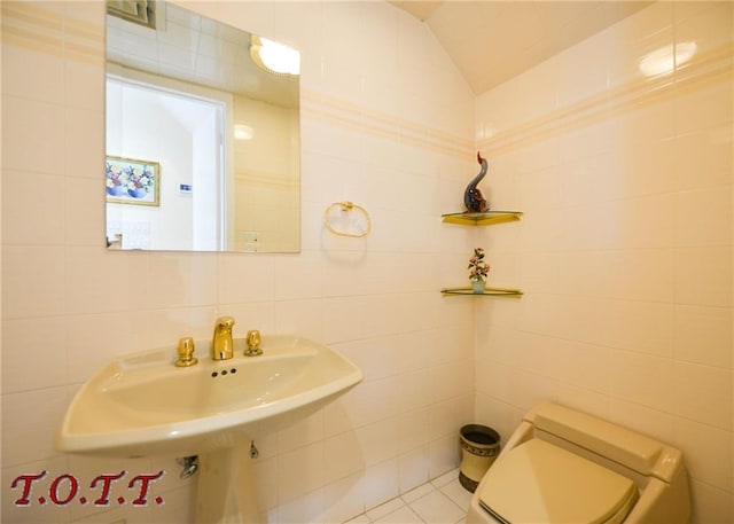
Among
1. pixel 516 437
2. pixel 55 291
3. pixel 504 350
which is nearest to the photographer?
pixel 55 291

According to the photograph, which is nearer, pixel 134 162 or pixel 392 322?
pixel 134 162

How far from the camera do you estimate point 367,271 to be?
1.35 m

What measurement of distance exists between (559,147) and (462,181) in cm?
45

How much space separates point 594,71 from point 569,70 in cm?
10

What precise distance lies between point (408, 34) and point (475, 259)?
1.16 meters

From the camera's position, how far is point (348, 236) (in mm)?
1295

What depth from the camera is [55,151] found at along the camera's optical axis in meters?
0.83

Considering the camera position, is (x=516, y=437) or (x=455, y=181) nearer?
(x=516, y=437)

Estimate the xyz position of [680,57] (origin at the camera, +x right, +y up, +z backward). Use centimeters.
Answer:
(108, 70, -107)

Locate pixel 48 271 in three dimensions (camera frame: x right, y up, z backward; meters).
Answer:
(-0.84, -0.02, -0.82)

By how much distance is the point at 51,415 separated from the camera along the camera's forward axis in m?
0.84

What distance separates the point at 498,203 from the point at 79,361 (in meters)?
1.76

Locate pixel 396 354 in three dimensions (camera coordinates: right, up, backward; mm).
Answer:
(134, -425, -1428)

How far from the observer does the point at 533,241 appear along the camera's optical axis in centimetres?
147

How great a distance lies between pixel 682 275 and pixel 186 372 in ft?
5.31

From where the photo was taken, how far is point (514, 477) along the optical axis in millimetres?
1037

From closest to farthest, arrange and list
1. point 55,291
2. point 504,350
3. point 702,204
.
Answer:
point 55,291 → point 702,204 → point 504,350

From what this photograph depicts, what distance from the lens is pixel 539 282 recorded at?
4.74ft

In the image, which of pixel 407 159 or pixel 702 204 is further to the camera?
pixel 407 159

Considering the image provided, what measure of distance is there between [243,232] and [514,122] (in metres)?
1.39

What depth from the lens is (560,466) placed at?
1.07 m

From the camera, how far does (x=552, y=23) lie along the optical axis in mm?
1311
